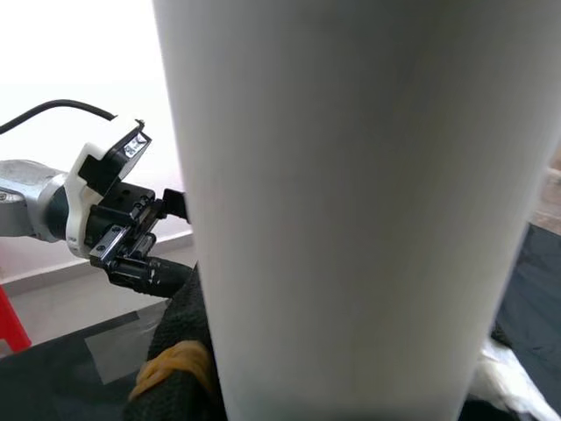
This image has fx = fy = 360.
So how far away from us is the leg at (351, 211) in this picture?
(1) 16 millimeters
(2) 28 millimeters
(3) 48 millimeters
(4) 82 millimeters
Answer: (3)
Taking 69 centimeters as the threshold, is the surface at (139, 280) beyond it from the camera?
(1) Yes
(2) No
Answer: (2)
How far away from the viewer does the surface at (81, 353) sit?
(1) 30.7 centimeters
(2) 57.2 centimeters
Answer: (1)
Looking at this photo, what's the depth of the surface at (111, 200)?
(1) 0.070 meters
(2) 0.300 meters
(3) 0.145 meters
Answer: (2)
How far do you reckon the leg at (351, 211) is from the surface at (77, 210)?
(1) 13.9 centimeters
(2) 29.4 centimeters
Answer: (2)
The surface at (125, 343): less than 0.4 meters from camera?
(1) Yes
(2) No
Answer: (1)
